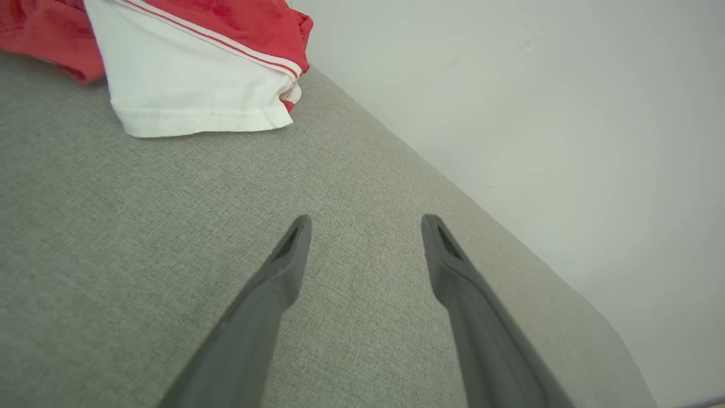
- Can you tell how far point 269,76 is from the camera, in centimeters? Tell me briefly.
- The depth of point 269,76 is 22.4 centimeters.
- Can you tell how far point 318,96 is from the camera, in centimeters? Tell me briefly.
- The depth of point 318,96 is 33.0 centimeters.
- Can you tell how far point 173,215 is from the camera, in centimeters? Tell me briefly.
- The depth of point 173,215 is 15.1 centimeters.
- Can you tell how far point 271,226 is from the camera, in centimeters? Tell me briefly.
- The depth of point 271,226 is 17.9 centimeters.
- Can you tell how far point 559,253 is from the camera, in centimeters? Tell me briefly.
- The depth of point 559,253 is 66.8 centimeters.
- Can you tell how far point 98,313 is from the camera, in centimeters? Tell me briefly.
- The depth of point 98,313 is 11.5 centimeters.
